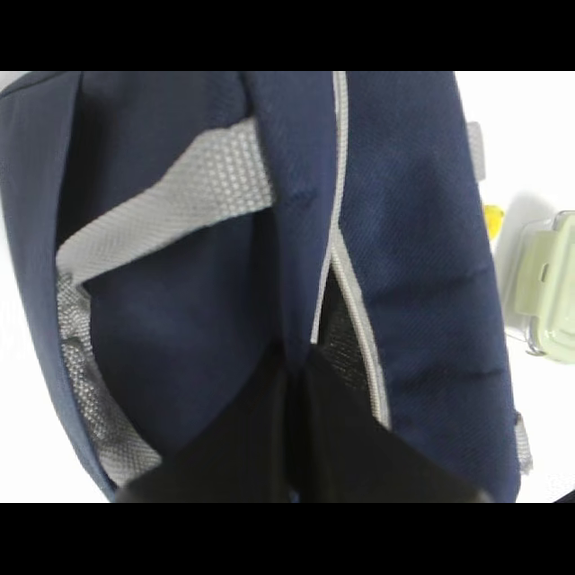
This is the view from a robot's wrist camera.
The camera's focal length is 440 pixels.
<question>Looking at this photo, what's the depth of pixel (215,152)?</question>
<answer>approximately 0.098m</answer>
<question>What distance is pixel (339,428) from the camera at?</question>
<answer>approximately 0.077m</answer>
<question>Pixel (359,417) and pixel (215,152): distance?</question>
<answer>approximately 0.063m</answer>
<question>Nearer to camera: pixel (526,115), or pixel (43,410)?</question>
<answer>pixel (43,410)</answer>
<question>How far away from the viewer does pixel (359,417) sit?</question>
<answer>approximately 0.081m</answer>
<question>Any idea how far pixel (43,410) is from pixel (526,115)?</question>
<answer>approximately 0.515m</answer>
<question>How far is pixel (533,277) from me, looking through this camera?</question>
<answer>approximately 0.453m</answer>
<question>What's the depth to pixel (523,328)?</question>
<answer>approximately 0.477m</answer>
